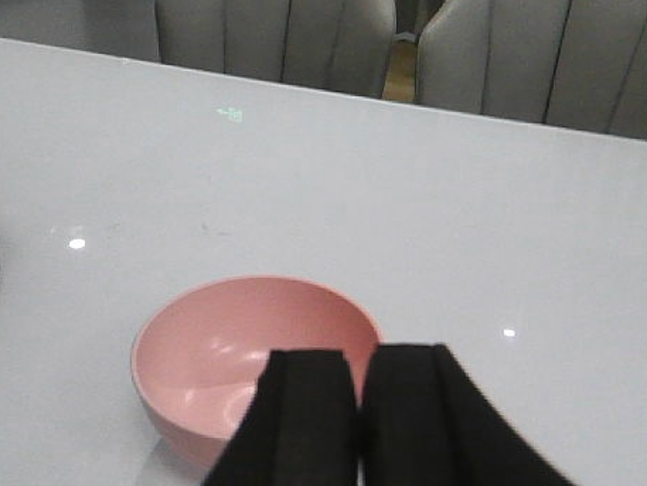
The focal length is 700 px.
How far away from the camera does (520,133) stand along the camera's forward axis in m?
0.820

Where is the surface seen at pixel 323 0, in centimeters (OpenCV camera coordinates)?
(0.0, -47.5, 134.7)

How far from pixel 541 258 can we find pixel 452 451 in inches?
20.44

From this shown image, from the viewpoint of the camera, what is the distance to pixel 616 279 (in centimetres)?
55.9

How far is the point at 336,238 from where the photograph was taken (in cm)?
59.4

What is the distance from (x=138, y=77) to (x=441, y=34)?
545 millimetres

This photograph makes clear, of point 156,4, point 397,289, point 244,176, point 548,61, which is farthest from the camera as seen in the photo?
point 156,4

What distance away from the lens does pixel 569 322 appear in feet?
1.667

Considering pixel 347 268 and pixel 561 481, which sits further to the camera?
pixel 347 268

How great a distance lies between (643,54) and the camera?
1.146m

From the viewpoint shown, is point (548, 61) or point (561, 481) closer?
point (561, 481)

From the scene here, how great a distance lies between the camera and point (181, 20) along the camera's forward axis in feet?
4.446

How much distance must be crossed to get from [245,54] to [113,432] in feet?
3.747

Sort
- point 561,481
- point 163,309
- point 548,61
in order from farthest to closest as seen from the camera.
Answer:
point 548,61, point 163,309, point 561,481

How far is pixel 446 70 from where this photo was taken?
3.974 ft

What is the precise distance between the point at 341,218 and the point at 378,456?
53.7 centimetres

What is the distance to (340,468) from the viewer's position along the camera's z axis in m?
0.085

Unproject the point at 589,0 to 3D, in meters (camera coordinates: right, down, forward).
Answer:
(0.467, -0.425, 1.198)

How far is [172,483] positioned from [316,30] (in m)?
1.140

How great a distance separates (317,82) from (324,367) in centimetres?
133.4

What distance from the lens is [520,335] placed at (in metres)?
0.492

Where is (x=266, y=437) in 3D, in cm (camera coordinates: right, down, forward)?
(-0.7, 2.4, 9.0)

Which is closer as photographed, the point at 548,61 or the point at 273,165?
the point at 273,165
